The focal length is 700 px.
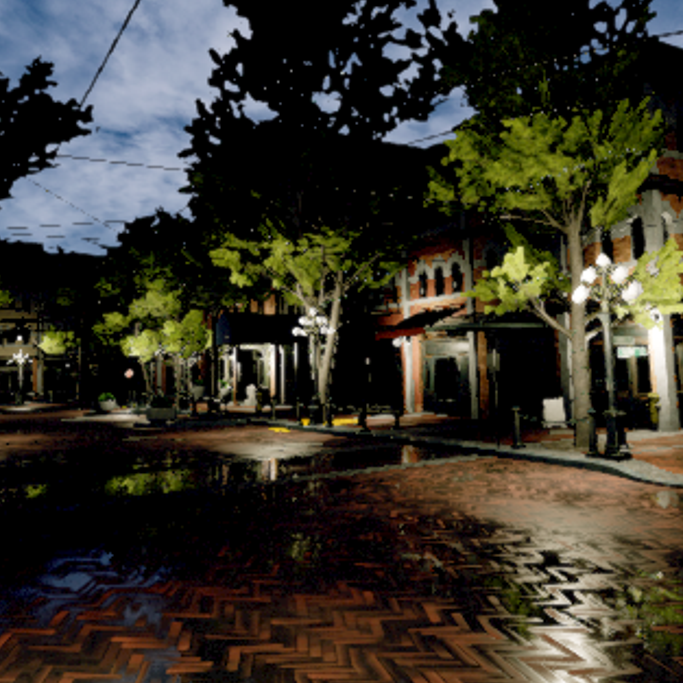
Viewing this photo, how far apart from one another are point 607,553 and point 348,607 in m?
2.95

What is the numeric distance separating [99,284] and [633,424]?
31.6 m

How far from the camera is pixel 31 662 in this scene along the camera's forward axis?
5.02m

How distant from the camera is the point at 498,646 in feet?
16.3

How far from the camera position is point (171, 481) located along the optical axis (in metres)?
12.8

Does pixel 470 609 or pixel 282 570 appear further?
pixel 282 570

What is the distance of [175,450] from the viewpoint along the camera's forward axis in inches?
700

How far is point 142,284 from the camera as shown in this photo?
37.4 meters

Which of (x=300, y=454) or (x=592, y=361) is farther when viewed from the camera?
(x=592, y=361)

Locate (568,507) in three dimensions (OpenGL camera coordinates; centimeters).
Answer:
(303, -218, -938)

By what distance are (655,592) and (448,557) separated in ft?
6.54

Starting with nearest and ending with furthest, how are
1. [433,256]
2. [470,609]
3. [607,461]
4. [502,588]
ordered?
1. [470,609]
2. [502,588]
3. [607,461]
4. [433,256]

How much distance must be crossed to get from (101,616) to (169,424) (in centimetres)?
1967

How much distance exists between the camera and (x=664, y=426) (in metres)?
16.7

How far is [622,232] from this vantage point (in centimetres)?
1773

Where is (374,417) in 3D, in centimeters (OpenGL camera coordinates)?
(119, -261, -2449)

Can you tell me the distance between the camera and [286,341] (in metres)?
30.8

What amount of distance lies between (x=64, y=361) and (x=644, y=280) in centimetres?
4996

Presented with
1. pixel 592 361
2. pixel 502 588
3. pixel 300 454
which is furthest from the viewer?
pixel 592 361

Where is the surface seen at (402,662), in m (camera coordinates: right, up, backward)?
(0.42, -2.11, -4.78)

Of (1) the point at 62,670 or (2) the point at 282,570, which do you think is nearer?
(1) the point at 62,670

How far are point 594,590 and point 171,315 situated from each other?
3315cm

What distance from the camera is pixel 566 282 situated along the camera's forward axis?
15908 millimetres
